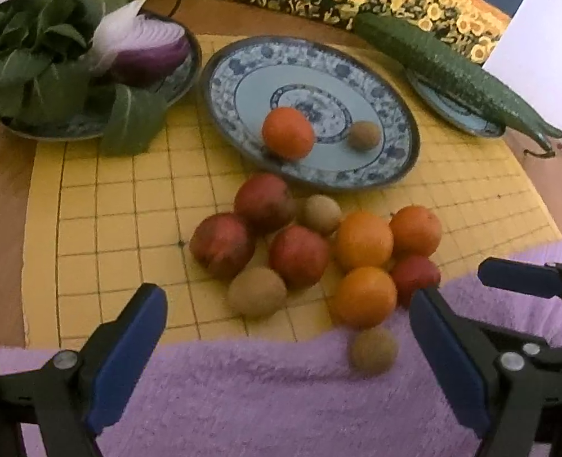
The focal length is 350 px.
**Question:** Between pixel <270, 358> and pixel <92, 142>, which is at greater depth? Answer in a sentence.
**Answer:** Pixel <92, 142> sits farther back.

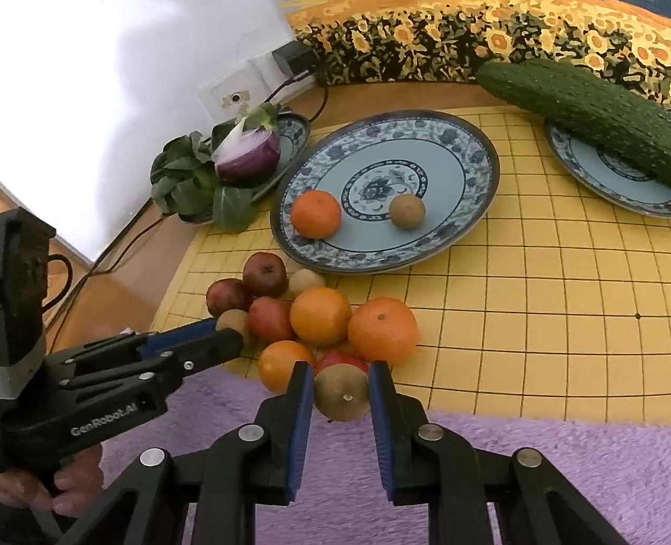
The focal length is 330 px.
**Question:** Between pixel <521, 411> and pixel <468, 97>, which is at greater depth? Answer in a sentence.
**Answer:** Pixel <468, 97> sits farther back.

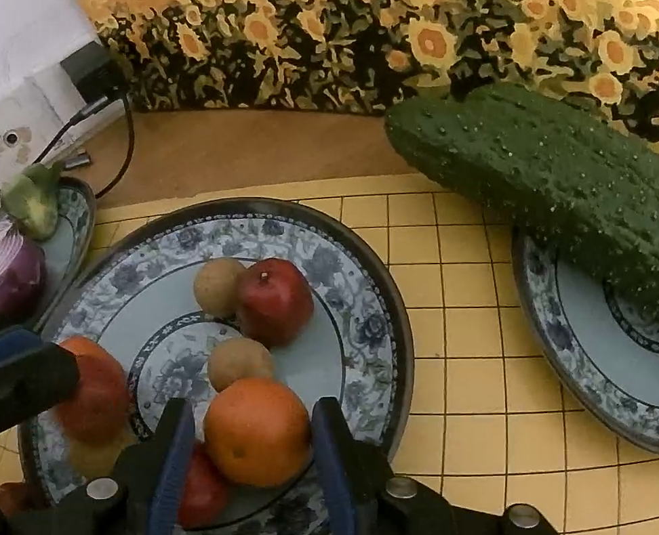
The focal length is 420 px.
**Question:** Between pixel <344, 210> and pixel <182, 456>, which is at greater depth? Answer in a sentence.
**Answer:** Pixel <344, 210> sits farther back.

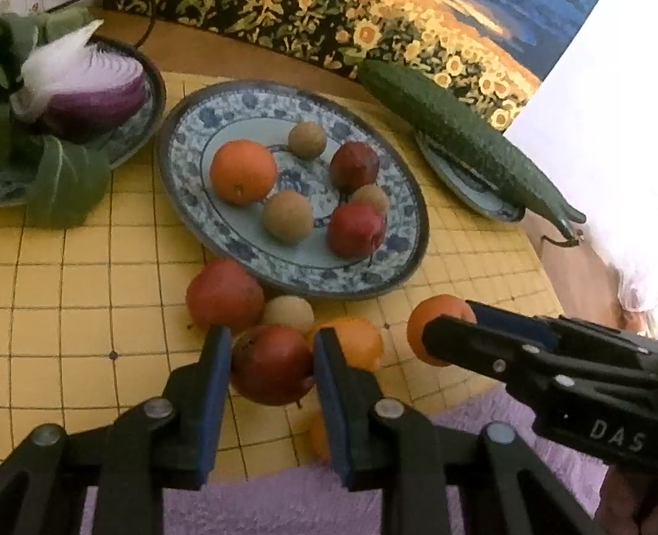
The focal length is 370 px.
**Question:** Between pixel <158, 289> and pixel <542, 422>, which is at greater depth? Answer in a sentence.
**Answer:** Pixel <158, 289> sits farther back.

